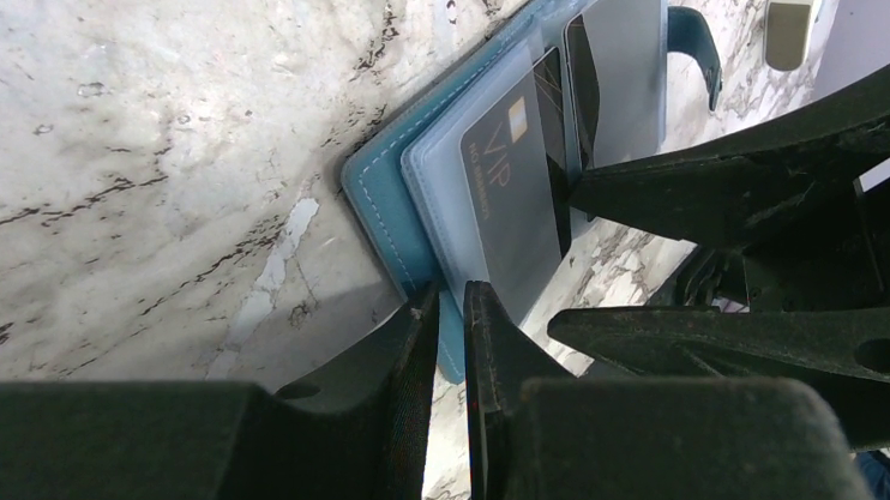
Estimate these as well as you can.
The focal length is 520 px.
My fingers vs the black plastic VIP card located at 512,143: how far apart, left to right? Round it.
2 cm right, more or less.
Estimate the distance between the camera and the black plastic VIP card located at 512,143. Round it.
Roughly 15 cm.
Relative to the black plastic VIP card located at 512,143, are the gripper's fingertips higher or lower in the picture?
The gripper's fingertips are lower in the picture.
